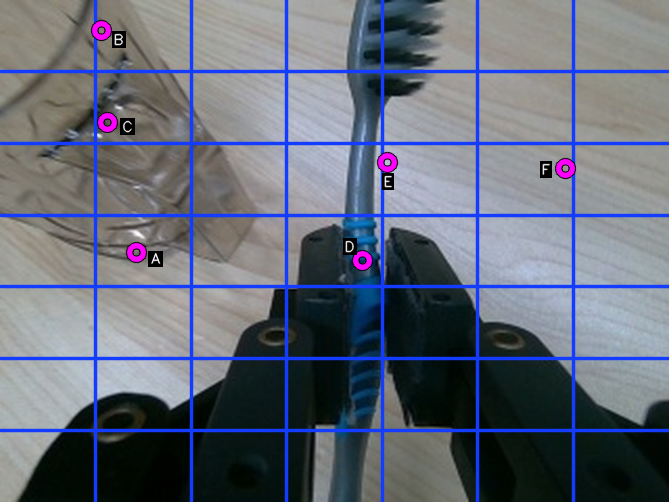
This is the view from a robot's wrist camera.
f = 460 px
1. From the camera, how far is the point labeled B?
It's roughly 10.2 centimetres from the lens.
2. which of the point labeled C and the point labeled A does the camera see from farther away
The point labeled A is the farther one.
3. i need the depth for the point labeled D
Roughly 9.9 centimetres.
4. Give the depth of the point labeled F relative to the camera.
The camera is 18.4 centimetres from the point labeled F.
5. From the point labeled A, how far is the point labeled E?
That's roughly 10.9 centimetres.
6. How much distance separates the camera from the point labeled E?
It's about 19.3 centimetres away.
